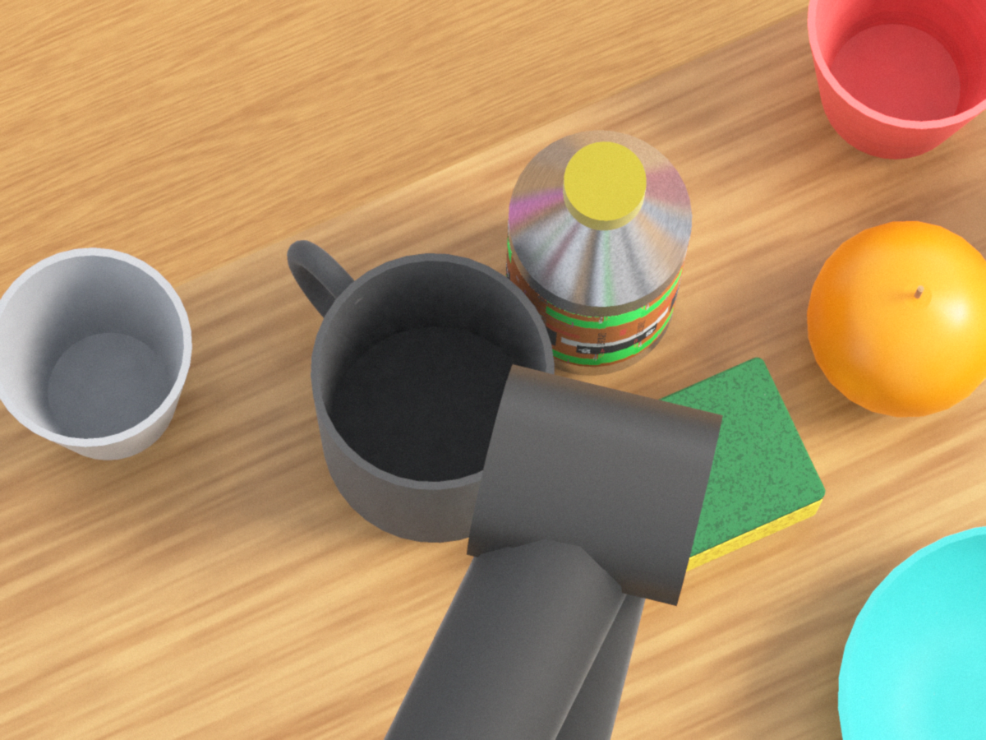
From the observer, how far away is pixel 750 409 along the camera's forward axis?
1.359 meters

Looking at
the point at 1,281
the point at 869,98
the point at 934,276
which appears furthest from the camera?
the point at 1,281

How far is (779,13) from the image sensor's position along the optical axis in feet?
7.478

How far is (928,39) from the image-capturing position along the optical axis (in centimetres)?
143.2

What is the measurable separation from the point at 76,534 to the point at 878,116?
0.358 metres

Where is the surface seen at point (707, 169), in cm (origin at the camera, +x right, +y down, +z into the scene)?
(8.8, -8.2, 142.2)

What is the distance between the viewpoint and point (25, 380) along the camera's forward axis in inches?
53.56

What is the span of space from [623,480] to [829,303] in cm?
39.1

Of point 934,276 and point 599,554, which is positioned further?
point 934,276

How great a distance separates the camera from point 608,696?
104.5 centimetres

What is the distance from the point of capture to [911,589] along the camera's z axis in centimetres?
135.7

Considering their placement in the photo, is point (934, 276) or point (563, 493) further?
point (934, 276)

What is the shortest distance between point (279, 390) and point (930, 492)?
0.870ft

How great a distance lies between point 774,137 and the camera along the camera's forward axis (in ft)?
4.676

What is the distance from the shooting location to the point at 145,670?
137.0cm

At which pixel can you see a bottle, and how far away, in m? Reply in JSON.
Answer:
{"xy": [599, 247], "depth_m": 1.277}

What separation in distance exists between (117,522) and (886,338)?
0.315m

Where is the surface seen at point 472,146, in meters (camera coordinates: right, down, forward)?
(-0.013, -0.145, 2.256)
